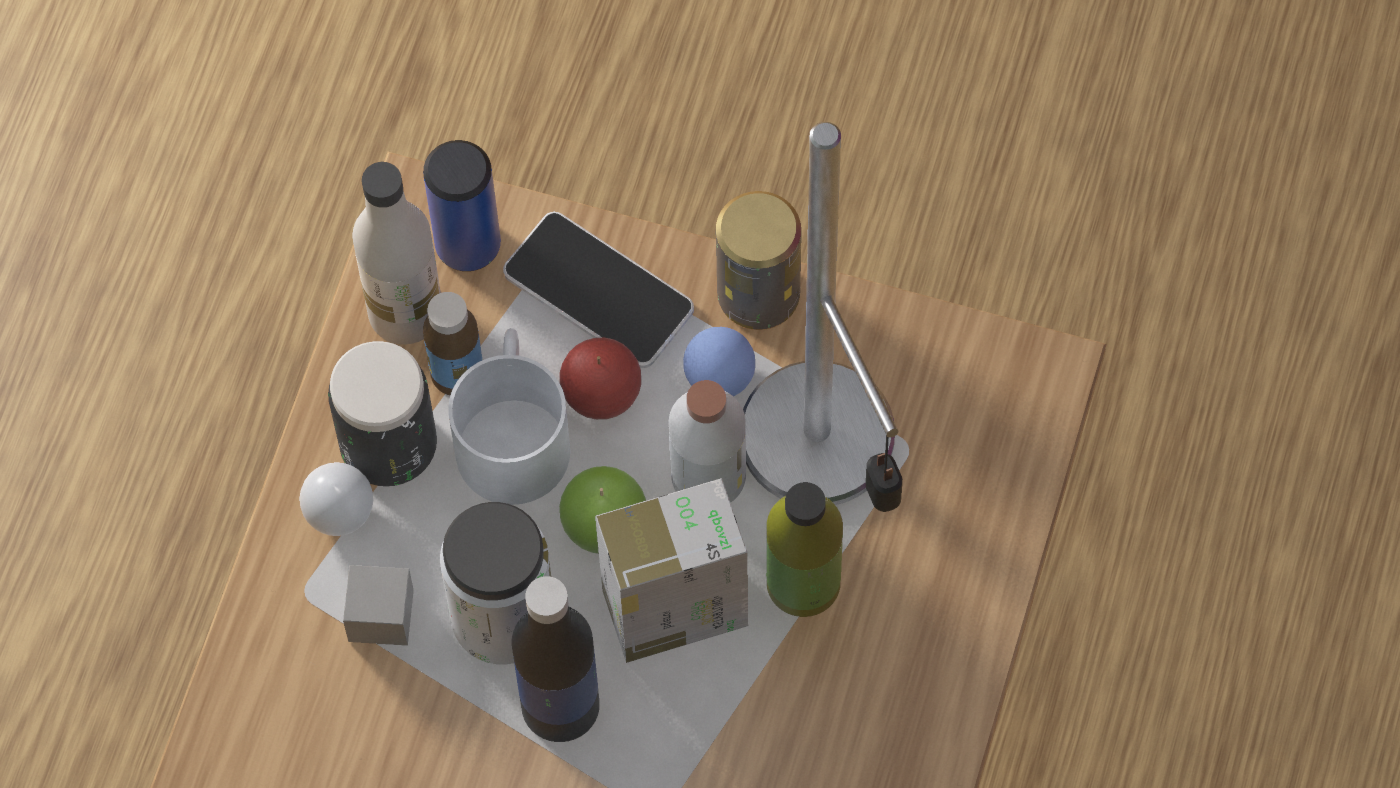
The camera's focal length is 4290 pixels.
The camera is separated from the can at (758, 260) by 10.8 feet.
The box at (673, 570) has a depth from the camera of 10.3 feet.
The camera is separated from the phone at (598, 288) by 11.2 feet.
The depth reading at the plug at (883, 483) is 10.2 feet.
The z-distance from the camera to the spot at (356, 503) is 10.8 feet.
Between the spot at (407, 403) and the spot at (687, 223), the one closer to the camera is the spot at (407, 403).
